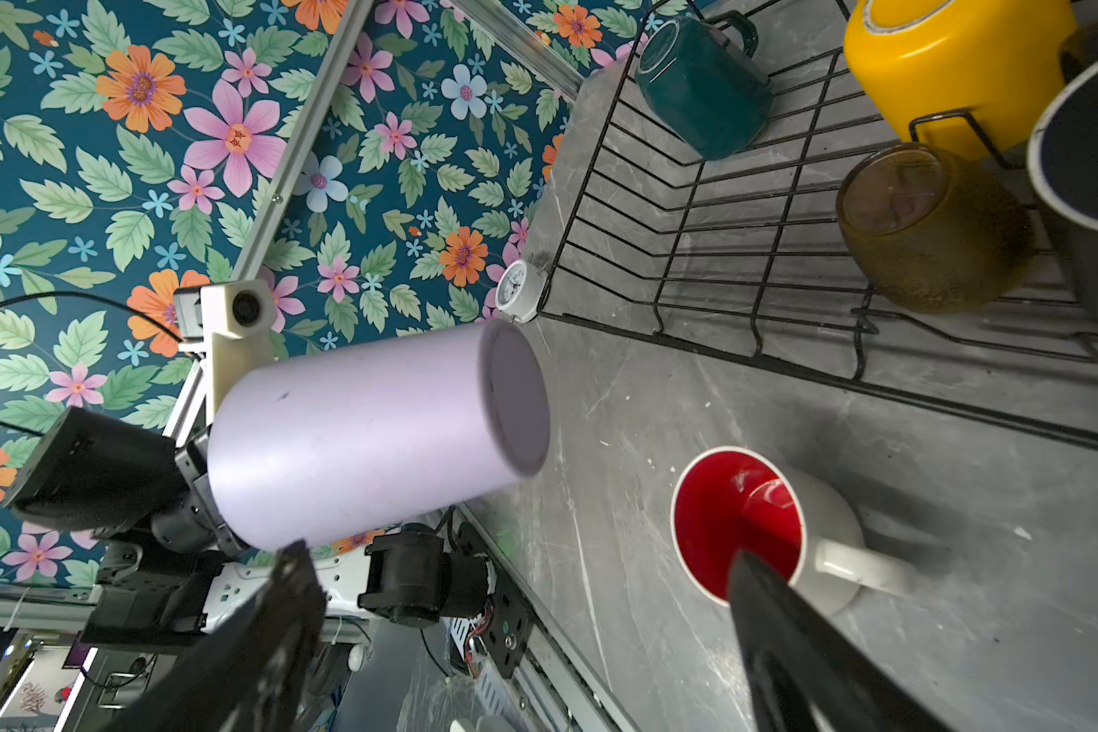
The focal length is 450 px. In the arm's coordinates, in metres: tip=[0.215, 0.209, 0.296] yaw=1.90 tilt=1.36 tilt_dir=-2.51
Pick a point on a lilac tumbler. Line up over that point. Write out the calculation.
Lilac tumbler: pixel (360, 437)
Spot straight below the gripper: (981, 667)
Offset right in the picture ≈ -0.071 m
Offset up in the picture ≈ 0.055 m
Picture right, in the arm's axes = (cos(yaw), sin(yaw)) = (cos(1.90), sin(1.90)) = (-0.323, 0.946)
Picture up, in the arm's axes = (-sin(yaw), cos(yaw)) = (-0.946, -0.323)
Move = offset right * picture right + offset up * picture up = -0.071 * (-0.323, 0.946) + 0.055 * (-0.946, -0.323) = (-0.029, -0.085) m
New position = tip + move = (0.215, 0.209) + (-0.029, -0.085) = (0.186, 0.124) m
Length of the move = sqrt((-0.029)^2 + (-0.085)^2) = 0.090 m
Lined up already (within 0.02 m)? 0.090 >= 0.02, so no
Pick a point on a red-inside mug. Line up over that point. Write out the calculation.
Red-inside mug: pixel (745, 503)
Spot straight below the gripper: (981, 667)
Offset right in the picture ≈ -0.081 m
Offset up in the picture ≈ 0.099 m
Picture right, in the arm's axes = (cos(yaw), sin(yaw)) = (cos(1.90), sin(1.90)) = (-0.323, 0.946)
Picture up, in the arm's axes = (-sin(yaw), cos(yaw)) = (-0.946, -0.323)
Move = offset right * picture right + offset up * picture up = -0.081 * (-0.323, 0.946) + 0.099 * (-0.946, -0.323) = (-0.067, -0.109) m
New position = tip + move = (0.215, 0.209) + (-0.067, -0.109) = (0.148, 0.100) m
Length of the move = sqrt((-0.067)^2 + (-0.109)^2) = 0.128 m
Lined up already (within 0.02 m)? 0.128 >= 0.02, so no
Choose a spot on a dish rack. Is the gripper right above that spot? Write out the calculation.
Dish rack: pixel (714, 246)
Spot straight below the gripper: (981, 667)
Offset right in the picture ≈ -0.030 m
Offset up in the picture ≈ 0.322 m
Picture right, in the arm's axes = (cos(yaw), sin(yaw)) = (cos(1.90), sin(1.90)) = (-0.323, 0.946)
Picture up, in the arm's axes = (-sin(yaw), cos(yaw)) = (-0.946, -0.323)
Move = offset right * picture right + offset up * picture up = -0.030 * (-0.323, 0.946) + 0.322 * (-0.946, -0.323) = (-0.295, -0.132) m
New position = tip + move = (0.215, 0.209) + (-0.295, -0.132) = (-0.080, 0.077) m
Length of the move = sqrt((-0.295)^2 + (-0.132)^2) = 0.323 m
Lined up (within 0.02 m)? 0.323 >= 0.02, so no
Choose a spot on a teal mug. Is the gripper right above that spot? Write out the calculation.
Teal mug: pixel (705, 88)
Spot straight below the gripper: (981, 667)
Offset right in the picture ≈ 0.050 m (measured parallel to the ground, though from here the point appears left of the landing spot)
Offset up in the picture ≈ 0.372 m
Picture right, in the arm's axes = (cos(yaw), sin(yaw)) = (cos(1.90), sin(1.90)) = (-0.323, 0.946)
Picture up, in the arm's axes = (-sin(yaw), cos(yaw)) = (-0.946, -0.323)
Move = offset right * picture right + offset up * picture up = 0.050 * (-0.323, 0.946) + 0.372 * (-0.946, -0.323) = (-0.368, -0.073) m
New position = tip + move = (0.215, 0.209) + (-0.368, -0.073) = (-0.153, 0.136) m
Length of the move = sqrt((-0.368)^2 + (-0.073)^2) = 0.375 m
Lined up (within 0.02 m)? 0.375 >= 0.02, so no
